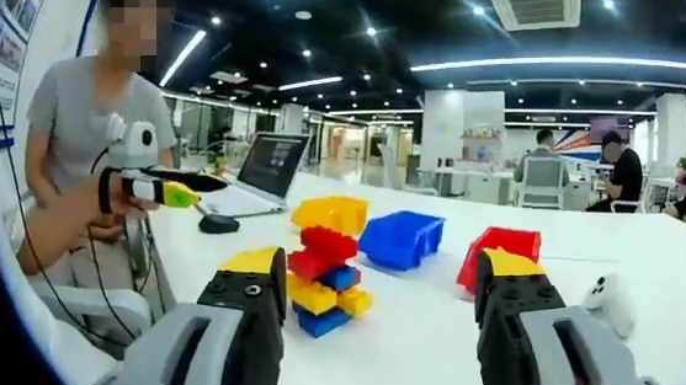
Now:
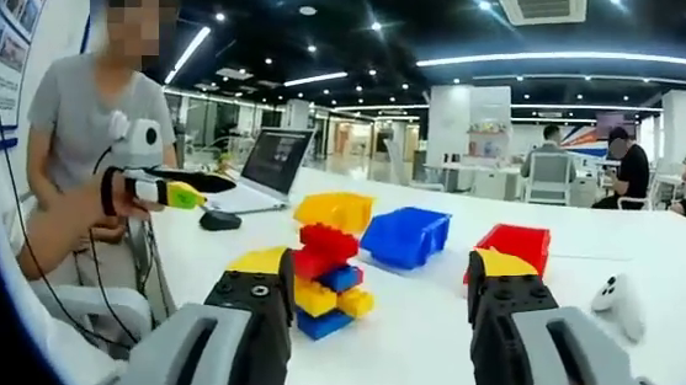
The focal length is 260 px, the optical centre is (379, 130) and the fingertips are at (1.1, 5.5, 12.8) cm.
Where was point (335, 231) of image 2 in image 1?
[335, 233]
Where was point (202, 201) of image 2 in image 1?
[197, 200]
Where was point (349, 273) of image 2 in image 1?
[348, 273]
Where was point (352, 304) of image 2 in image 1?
[352, 303]
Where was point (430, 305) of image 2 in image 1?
[426, 306]
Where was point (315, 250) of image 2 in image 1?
[316, 251]
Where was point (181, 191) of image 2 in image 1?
[177, 191]
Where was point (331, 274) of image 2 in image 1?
[331, 275]
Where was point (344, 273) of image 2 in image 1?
[343, 273]
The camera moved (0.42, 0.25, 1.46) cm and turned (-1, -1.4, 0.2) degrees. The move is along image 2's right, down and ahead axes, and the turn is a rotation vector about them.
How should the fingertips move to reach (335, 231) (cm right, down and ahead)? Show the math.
In image 1: (335, 233)
Lens distortion: small
Corrected for the turn = (335, 233) rotated by (1, 1.4, -0.2) degrees = (342, 228)
Parallax in x = 342 - 335 = 7 px, too small to triangulate
Depth by eye ~ 26.3 cm
Right of the camera ~ -4.8 cm
Down from the camera ~ 10.9 cm
Offset = (right, down, depth) - fingertips = (-4.8, 10.9, 26.3) - (1.1, 5.5, 12.8) = (-5.9, 5.4, 13.5) cm
Between the fingers? no
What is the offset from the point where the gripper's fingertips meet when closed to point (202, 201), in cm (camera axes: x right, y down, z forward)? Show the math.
In image 1: (197, 200)
Lens distortion: too large to triangulate
Depth by eye ~ 21.3 cm
Right of the camera ~ -18.0 cm
Down from the camera ~ 7.2 cm
Offset = (right, down, depth) - fingertips = (-18.0, 7.2, 21.3) - (1.1, 5.5, 12.8) = (-19.1, 1.7, 8.5) cm
Between the fingers? no
